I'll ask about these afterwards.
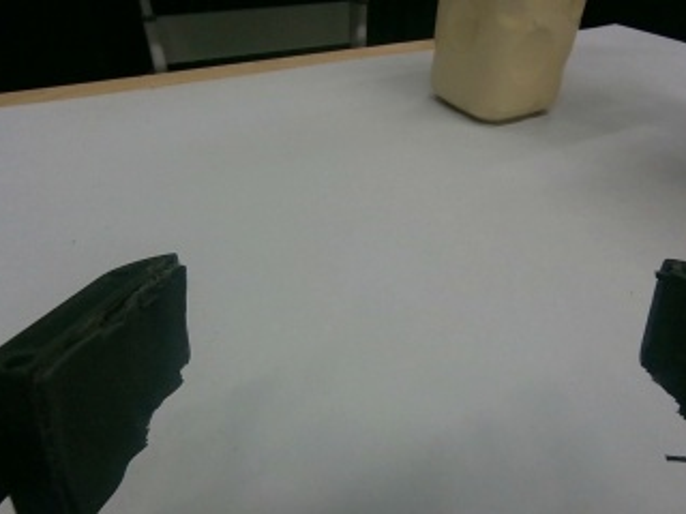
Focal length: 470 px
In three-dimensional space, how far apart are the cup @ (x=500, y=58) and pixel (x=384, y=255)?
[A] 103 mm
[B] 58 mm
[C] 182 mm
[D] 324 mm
[C]
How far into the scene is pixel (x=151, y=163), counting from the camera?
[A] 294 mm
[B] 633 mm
[A]
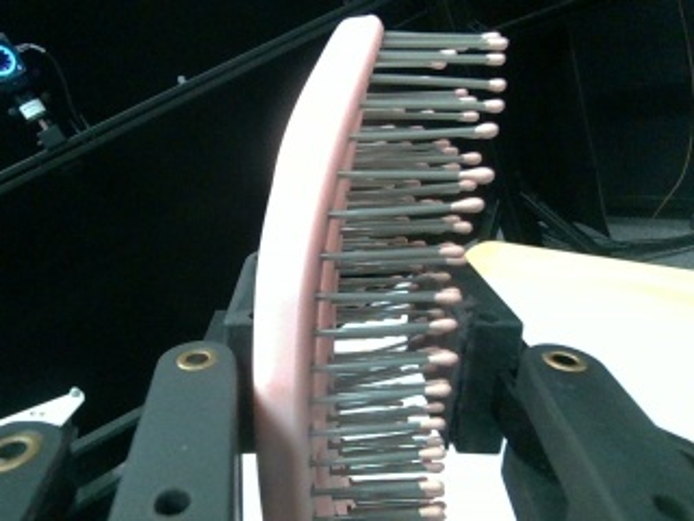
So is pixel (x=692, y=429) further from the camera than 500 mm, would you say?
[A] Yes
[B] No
[B]
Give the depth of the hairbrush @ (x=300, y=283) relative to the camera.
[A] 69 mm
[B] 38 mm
[A]
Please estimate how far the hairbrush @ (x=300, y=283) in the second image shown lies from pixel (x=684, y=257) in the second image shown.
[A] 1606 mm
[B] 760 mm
[A]
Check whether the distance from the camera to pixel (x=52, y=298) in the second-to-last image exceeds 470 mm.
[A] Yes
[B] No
[B]
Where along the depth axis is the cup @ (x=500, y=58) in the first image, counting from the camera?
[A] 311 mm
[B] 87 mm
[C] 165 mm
[A]
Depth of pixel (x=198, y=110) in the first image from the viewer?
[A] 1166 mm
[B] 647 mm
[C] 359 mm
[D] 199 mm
[C]
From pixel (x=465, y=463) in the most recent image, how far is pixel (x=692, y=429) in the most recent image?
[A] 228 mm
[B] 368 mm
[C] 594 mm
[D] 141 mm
[D]
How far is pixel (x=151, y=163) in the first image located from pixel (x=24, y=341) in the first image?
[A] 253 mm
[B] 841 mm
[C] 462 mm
[A]
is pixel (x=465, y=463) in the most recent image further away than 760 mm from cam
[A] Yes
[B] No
[B]
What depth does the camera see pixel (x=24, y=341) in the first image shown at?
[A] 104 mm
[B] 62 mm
[B]
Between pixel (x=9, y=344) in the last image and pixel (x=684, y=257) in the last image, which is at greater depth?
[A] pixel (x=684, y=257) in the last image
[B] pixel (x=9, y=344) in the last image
[A]
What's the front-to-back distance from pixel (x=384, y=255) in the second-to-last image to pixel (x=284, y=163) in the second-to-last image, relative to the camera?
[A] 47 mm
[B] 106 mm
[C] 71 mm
[C]
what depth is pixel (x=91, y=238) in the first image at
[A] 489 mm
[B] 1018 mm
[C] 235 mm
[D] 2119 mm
[C]
